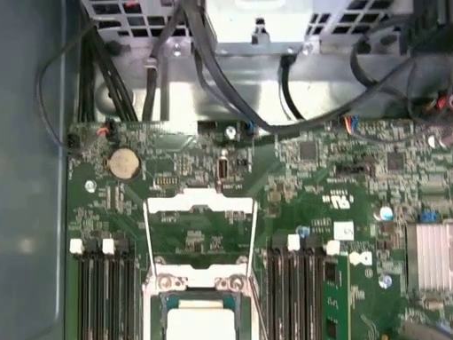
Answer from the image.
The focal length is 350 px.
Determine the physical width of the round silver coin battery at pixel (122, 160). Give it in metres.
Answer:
0.020 m.
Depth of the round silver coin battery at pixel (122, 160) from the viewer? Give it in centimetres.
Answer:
23.2 cm.
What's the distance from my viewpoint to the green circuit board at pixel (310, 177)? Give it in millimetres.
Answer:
234 mm.
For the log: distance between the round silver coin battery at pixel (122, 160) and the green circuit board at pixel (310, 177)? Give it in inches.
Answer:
4.9 in.
